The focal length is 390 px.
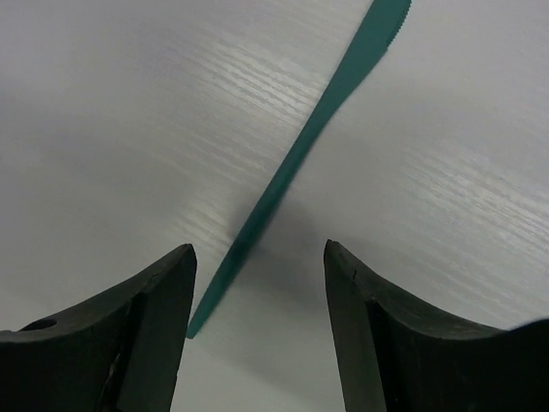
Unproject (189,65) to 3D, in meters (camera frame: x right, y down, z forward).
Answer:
(-0.037, -0.062, 0.167)

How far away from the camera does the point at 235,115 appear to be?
0.167 m

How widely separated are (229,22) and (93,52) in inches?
2.60

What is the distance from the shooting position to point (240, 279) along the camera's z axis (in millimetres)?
181

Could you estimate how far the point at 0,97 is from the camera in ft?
0.613

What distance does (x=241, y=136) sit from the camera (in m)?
0.168

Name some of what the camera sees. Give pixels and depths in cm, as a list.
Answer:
- teal knife (329, 110): 15.9 cm
- table (106, 81): 17.5 cm

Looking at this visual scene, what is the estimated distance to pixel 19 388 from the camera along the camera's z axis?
0.168ft

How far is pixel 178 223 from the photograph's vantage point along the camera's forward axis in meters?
0.182

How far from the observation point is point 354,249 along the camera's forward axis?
0.169m

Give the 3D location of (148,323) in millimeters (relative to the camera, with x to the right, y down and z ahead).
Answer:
(-30, 28, 91)

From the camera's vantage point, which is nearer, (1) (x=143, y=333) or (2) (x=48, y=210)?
(1) (x=143, y=333)

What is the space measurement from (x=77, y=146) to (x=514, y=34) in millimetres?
194

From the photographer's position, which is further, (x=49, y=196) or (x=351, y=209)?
(x=49, y=196)

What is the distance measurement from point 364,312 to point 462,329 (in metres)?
0.022

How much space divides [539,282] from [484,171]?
0.052 meters

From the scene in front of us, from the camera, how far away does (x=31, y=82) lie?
0.182 meters

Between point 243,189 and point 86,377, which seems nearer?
point 86,377
